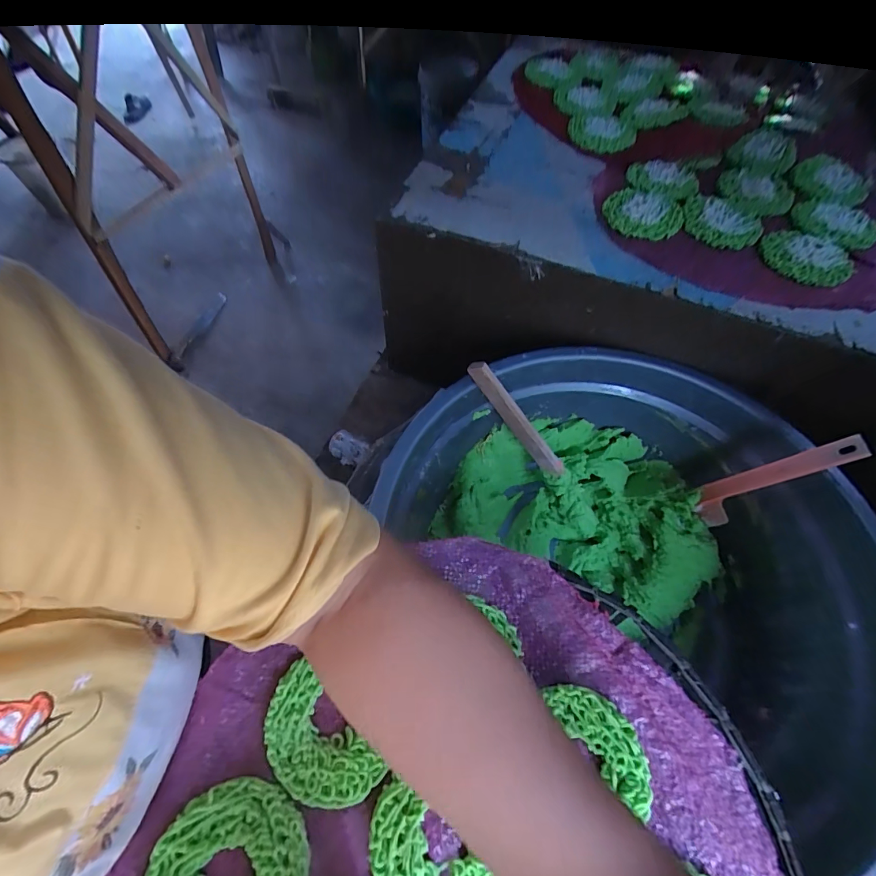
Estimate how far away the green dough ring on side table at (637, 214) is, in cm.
42.5
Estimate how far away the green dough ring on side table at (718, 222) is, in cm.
42.2
